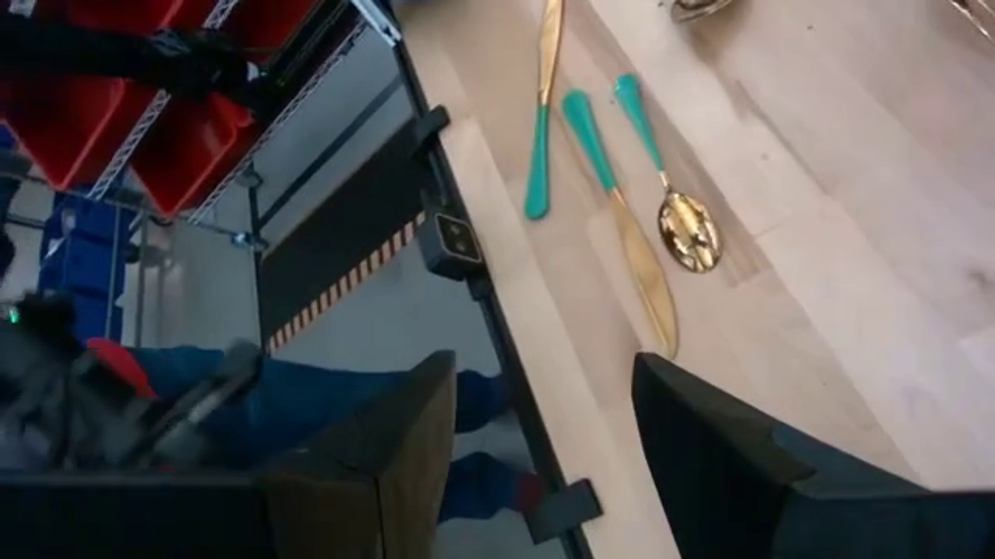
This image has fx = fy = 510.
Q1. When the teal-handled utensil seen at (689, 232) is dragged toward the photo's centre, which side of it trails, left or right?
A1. Right.

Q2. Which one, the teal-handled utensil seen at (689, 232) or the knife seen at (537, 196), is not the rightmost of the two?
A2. The knife.

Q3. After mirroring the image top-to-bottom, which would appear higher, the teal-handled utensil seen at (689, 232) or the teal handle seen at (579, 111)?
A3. The teal-handled utensil.

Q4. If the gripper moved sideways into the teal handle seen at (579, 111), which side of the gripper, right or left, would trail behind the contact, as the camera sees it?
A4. Left.

